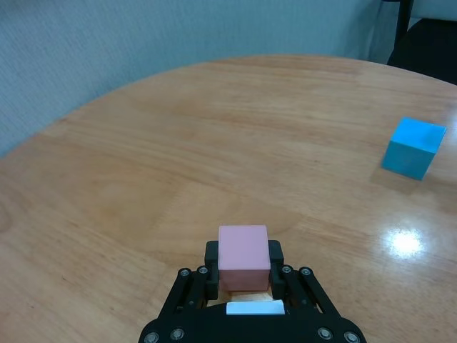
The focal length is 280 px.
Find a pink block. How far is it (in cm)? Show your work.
Position in the image: (243, 257)
Opposite edges: (243, 226), (244, 290)
Apparent size = √((244 - 243)² + (290 - 226)²) = 64 px
Physical size ≈ 4.0 cm
Depth = focal length × physical size / apparent size = 280 × 4.0 / 64 = 17.5 cm
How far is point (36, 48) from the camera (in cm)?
32.3
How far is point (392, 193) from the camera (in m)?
0.21
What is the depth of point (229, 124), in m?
0.30
